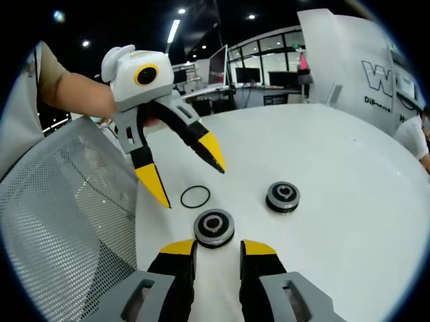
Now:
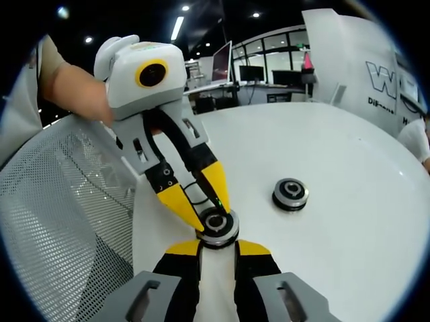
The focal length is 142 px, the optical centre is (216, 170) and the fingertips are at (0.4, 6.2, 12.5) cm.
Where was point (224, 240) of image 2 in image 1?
[220, 240]
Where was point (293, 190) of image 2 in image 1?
[285, 193]
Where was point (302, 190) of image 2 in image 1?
[294, 193]
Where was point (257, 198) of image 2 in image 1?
[251, 201]
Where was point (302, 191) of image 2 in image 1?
[293, 194]
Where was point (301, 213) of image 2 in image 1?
[294, 214]
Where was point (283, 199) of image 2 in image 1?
[276, 202]
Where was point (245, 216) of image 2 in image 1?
[240, 217]
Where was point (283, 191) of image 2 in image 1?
[275, 194]
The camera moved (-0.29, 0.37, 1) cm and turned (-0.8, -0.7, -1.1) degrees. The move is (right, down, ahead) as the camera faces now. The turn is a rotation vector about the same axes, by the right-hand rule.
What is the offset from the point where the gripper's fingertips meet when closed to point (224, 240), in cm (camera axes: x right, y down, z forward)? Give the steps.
In image 1: (220, 240)
Lens distortion: small
With the camera's turn undone = (220, 240) rotated by (0.8, 0.7, 1.1) degrees = (220, 238)
Disparity in x = 220 − 224 = -4 px, too small to triangulate
Depth ≈ 11.0 cm
Right of the camera ≈ 0.6 cm
Down from the camera ≈ 6.0 cm
From the fingertips = (right, down, depth) − fingertips = (0.6, 6.0, 11.0) − (0.4, 6.2, 12.5) = (0.2, -0.2, -1.5) cm
Between the fingers? yes
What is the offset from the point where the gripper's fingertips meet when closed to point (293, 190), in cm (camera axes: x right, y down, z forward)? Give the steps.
In image 1: (285, 193)
Lens distortion: too large to triangulate
Depth ≈ 14.0 cm
Right of the camera ≈ 8.6 cm
Down from the camera ≈ 2.2 cm
From the fingertips = (right, down, depth) − fingertips = (8.6, 2.2, 14.0) − (0.4, 6.2, 12.5) = (8.2, -4.0, 1.5) cm
Between the fingers? no
